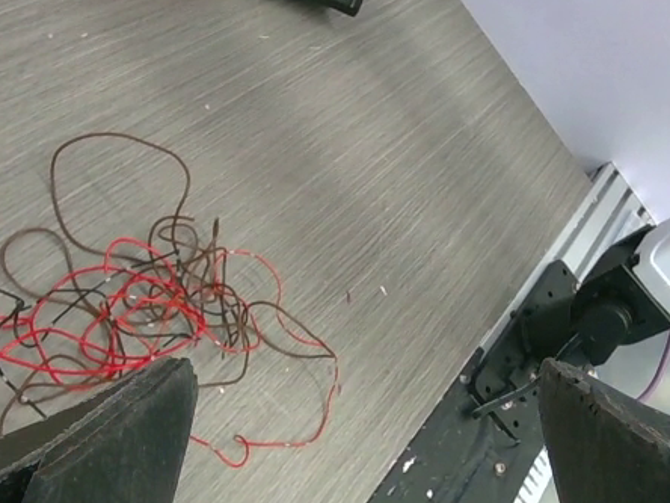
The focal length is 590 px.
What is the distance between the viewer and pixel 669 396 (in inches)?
24.65

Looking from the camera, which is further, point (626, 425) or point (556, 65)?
point (556, 65)

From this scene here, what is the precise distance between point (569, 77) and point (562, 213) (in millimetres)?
177

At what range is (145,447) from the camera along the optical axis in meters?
0.116

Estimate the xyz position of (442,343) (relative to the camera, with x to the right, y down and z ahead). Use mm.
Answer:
(91, 77, 490)

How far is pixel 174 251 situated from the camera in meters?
0.401

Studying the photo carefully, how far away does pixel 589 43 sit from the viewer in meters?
0.670

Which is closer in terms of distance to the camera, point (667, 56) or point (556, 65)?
point (667, 56)

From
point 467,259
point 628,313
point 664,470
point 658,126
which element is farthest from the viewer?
point 658,126

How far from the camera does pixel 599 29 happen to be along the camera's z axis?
0.656 m

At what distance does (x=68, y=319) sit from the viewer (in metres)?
0.354

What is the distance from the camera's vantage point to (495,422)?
1.586ft

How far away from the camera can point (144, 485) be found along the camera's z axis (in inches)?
4.51

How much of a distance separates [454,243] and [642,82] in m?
0.326

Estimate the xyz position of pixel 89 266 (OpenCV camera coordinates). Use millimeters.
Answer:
(-148, 10, 371)

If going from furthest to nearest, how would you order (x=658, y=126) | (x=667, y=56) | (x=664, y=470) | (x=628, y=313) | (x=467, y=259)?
(x=658, y=126), (x=667, y=56), (x=467, y=259), (x=628, y=313), (x=664, y=470)

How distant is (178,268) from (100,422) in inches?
12.04

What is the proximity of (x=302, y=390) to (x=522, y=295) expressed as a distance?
262mm

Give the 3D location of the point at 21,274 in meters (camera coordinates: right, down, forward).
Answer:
(-0.179, 0.013, 0.351)

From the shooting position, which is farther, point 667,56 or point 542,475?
point 667,56

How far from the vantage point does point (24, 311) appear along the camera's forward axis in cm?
34.3

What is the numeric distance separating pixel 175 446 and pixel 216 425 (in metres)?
0.251

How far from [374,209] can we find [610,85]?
37.4cm
